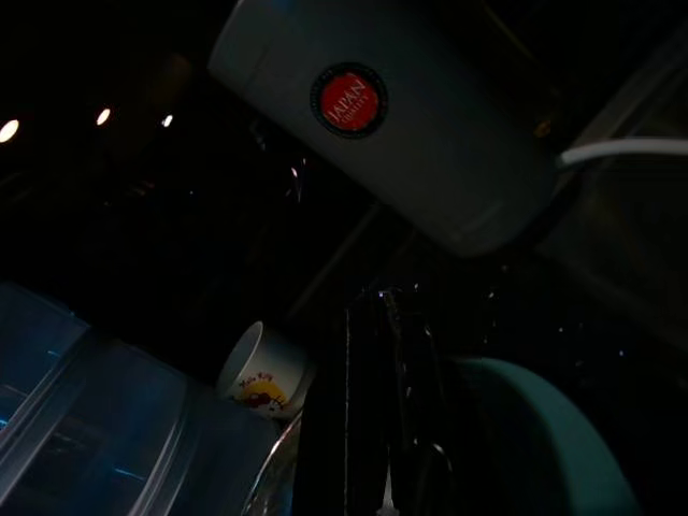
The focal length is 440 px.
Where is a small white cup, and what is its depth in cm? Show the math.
Position in the image: (263, 371)
Edges: (252, 409), (282, 338)
Span in the image = √((282 − 252)² + (409 − 338)²) = 77 px
Actual span ≈ 7.6 cm
Distance = focal length × actual span ÷ span in the image = 440 × 7.6 ÷ 77 = 43.4 cm
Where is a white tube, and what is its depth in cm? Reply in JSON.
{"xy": [629, 145], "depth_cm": 35.3}
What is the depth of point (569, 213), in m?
0.360
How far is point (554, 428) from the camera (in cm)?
19.1
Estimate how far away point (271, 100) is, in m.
0.295
